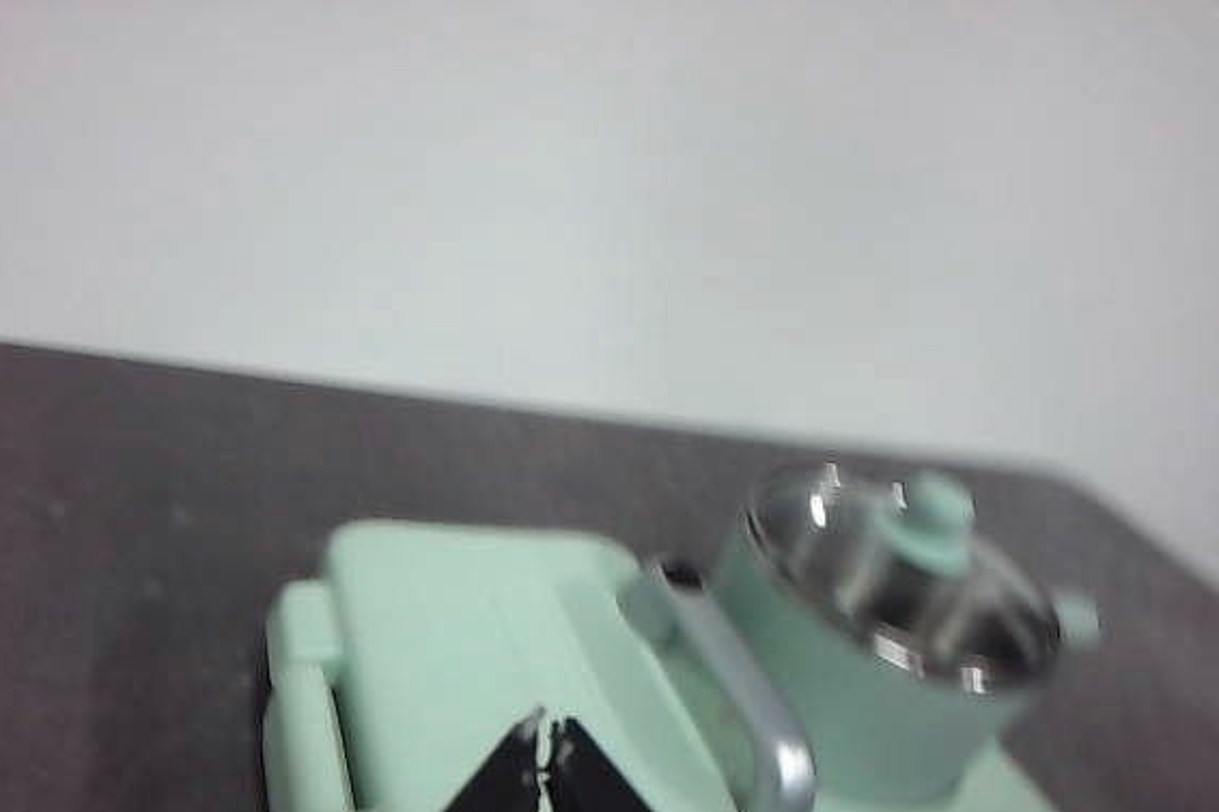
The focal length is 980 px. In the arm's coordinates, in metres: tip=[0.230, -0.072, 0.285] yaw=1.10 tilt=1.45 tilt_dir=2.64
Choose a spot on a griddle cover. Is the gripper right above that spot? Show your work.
Griddle cover: pixel (455, 647)
Where the gripper would land: below the image
Offset right in the image ≈ 0.003 m
Offset up in the image ≈ 0.242 m
Image right, in the arm's axes = (cos(yaw), sin(yaw)) = (cos(1.10), sin(1.10)) = (0.454, 0.891)
Image up, in the arm's axes = (-sin(yaw), cos(yaw)) = (-0.891, 0.454)
Move = offset right × image right + offset up × image up = 0.003 × (0.454, 0.891) + 0.242 × (-0.891, 0.454) = (-0.214, 0.113) m
Target = tip + move = (0.230, -0.072) + (-0.214, 0.113) = (0.016, 0.041) m
Length of the move = √((-0.214)² + 0.113²) = 0.242 m
Lined up (within 0.02 m)? 0.242 ≥ 0.02, so no
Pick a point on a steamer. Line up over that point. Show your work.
Steamer: pixel (875, 690)
Where the gripper would land: below the image
Offset right in the image ≈ 0.179 m
Offset up in the image ≈ 0.239 m
Image right, in the arm's axes = (cos(yaw), sin(yaw)) = (cos(1.10), sin(1.10)) = (0.454, 0.891)
Image up, in the arm's axes = (-sin(yaw), cos(yaw)) = (-0.891, 0.454)
Move = offset right × image right + offset up × image up = 0.179 × (0.454, 0.891) + 0.239 × (-0.891, 0.454) = (-0.132, 0.268) m
Target = tip + move = (0.230, -0.072) + (-0.132, 0.268) = (0.098, 0.196) m
Length of the move = √((-0.132)² + 0.268²) = 0.299 m
Lined up before moving (within 0.02 m)? 0.299 ≥ 0.02, so no
